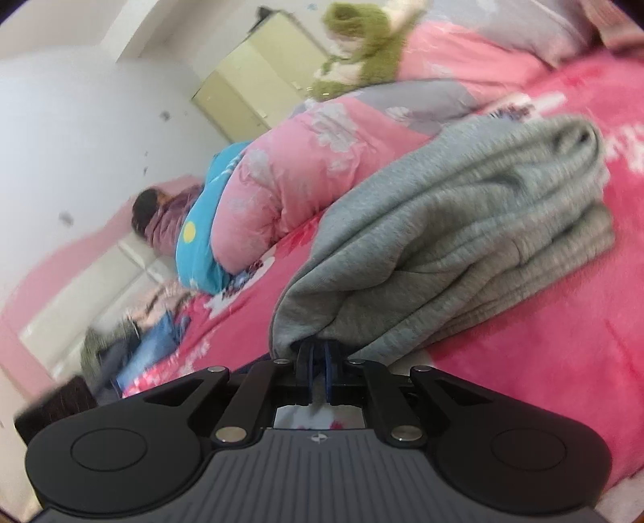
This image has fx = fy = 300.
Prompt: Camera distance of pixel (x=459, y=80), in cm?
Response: 40.8

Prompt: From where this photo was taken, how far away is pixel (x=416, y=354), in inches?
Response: 5.7

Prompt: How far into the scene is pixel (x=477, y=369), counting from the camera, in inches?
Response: 4.7

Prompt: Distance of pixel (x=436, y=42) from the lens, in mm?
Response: 381

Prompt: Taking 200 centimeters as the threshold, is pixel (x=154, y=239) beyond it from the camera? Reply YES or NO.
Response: NO.

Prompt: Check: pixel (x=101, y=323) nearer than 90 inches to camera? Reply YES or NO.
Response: YES.

